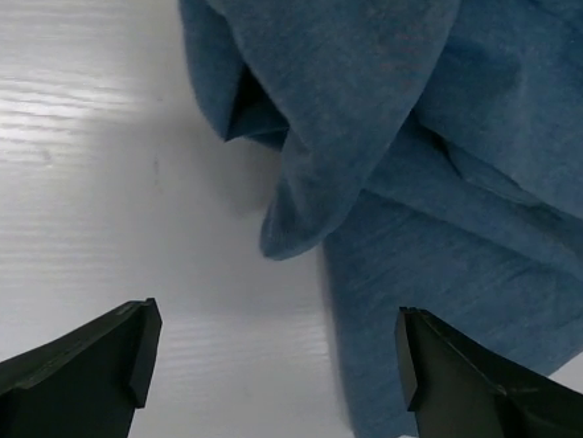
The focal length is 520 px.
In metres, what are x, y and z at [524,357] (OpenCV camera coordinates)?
(0.124, 0.074, 0.270)

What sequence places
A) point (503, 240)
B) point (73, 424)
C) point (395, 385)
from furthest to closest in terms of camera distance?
point (395, 385) → point (503, 240) → point (73, 424)

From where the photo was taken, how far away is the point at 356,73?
0.491ft

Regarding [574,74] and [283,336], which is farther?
[283,336]

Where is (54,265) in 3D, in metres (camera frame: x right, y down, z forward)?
(-0.105, 0.021, 0.230)

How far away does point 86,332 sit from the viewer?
0.117m

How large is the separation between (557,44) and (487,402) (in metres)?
0.174

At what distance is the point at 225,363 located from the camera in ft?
0.848

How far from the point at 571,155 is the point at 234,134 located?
152mm

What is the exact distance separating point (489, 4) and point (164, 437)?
245 mm

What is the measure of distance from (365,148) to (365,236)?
102 millimetres

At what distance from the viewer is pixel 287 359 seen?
26.6 cm

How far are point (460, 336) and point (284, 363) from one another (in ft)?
0.536

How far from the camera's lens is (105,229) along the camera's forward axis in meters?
0.230

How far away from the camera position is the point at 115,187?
22.7cm

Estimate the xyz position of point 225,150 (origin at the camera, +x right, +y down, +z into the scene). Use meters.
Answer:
(-0.029, -0.030, 0.232)

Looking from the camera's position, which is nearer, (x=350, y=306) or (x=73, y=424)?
(x=73, y=424)

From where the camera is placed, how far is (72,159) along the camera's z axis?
22.1cm

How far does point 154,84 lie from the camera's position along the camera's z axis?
22.1 cm

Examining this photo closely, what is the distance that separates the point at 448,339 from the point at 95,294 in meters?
0.176

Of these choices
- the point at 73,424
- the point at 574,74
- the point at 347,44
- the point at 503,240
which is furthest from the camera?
the point at 503,240

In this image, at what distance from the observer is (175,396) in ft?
0.845

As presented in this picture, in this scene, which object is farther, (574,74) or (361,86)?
(574,74)
